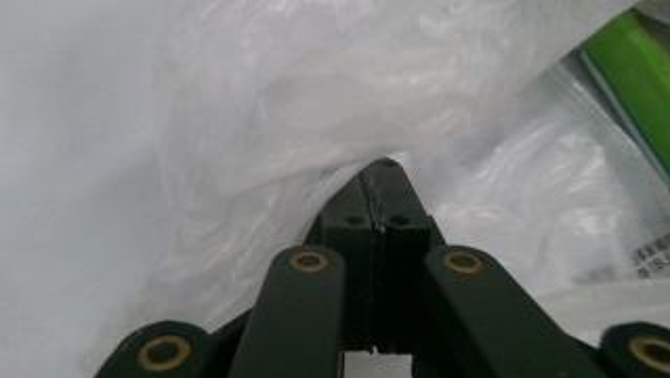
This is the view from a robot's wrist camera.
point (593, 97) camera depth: 5.4 in
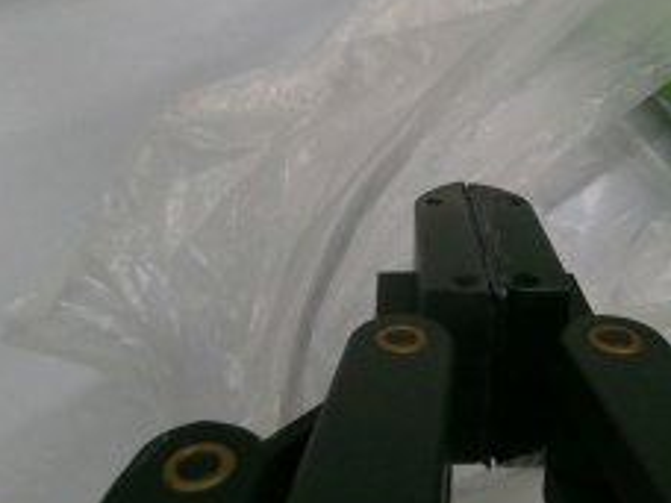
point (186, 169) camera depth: 5.9 in
